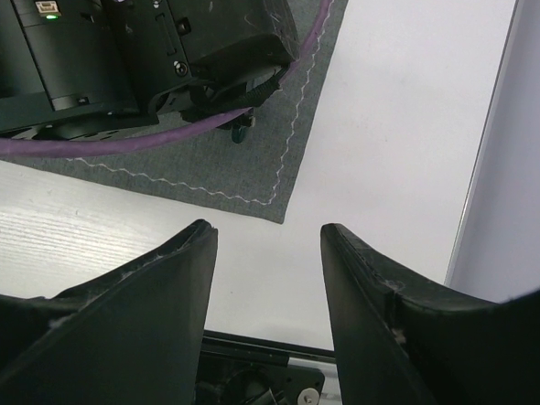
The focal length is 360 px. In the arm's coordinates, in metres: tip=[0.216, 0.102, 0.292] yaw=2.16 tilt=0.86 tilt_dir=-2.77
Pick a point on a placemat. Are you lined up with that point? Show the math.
Placemat: at (245, 178)
Where the gripper would land if it went straight down: (211, 189)
Gap right in the image ≈ 0.041 m
Gap up in the image ≈ 0.012 m
Image right, in the arm's axes = (cos(yaw), sin(yaw)) = (cos(2.16), sin(2.16)) = (-0.556, 0.831)
Image up, in the arm's axes = (-sin(yaw), cos(yaw)) = (-0.831, -0.556)
Move = gap right × image right + gap up × image up = 0.041 × (-0.556, 0.831) + 0.012 × (-0.831, -0.556) = (-0.033, 0.027) m
New position = tip + move = (0.216, 0.102) + (-0.033, 0.027) = (0.183, 0.129) m
Length of the move = √((-0.033)² + 0.027²) = 0.043 m
Lined up (within 0.02 m)? 0.043 ≥ 0.02, so no
